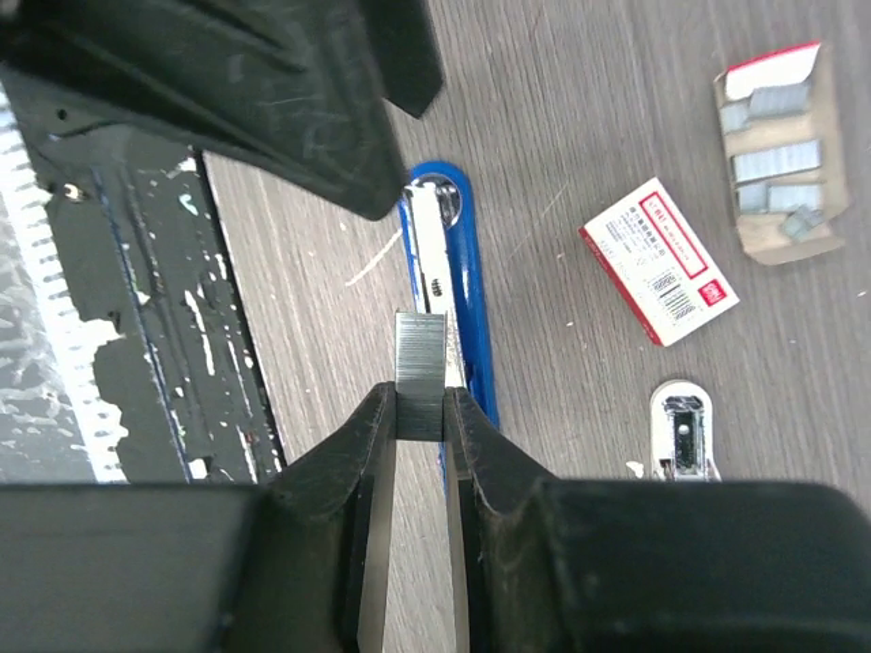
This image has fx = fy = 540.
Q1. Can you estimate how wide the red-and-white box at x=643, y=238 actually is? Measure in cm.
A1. 4.0

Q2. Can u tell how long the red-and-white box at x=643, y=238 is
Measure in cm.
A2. 6.7

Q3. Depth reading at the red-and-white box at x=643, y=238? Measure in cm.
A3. 24.1

